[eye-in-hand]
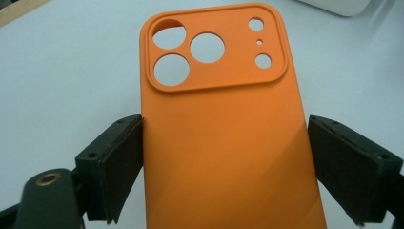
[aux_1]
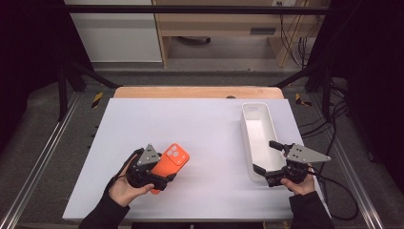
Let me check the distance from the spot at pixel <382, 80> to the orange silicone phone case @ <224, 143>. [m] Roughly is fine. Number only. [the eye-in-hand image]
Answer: 0.23
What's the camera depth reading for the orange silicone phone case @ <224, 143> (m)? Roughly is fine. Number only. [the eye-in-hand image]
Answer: 0.08
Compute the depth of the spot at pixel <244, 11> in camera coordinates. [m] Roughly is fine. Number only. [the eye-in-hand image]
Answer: 0.09
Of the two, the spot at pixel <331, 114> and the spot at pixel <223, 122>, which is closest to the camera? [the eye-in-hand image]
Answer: spot at pixel <223, 122>
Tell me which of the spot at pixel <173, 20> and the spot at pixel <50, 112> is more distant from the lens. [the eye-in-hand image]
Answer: spot at pixel <50, 112>
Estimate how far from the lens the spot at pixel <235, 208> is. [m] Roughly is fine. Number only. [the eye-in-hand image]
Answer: 0.08
